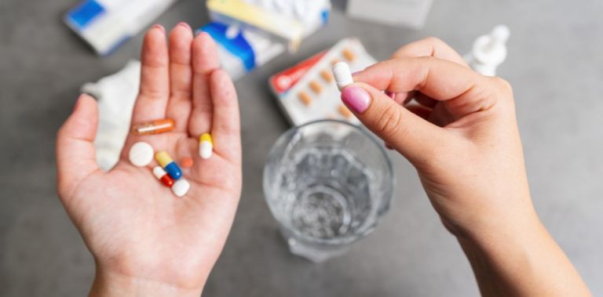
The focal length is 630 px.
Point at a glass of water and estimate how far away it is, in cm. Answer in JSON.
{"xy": [327, 187], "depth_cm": 39.8}
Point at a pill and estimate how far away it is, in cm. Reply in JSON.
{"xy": [155, 127], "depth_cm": 35.6}
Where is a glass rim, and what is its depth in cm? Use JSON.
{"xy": [331, 240], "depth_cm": 33.1}
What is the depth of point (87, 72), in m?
0.426
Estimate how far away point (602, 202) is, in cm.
40.6
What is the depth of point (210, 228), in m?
0.336
